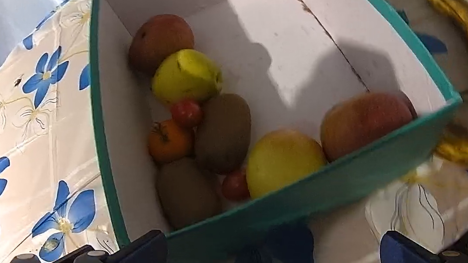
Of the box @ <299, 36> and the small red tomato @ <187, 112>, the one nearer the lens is the small red tomato.
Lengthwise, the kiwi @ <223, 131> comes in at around 0.069 m.
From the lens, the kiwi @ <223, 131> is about 0.259 m away.
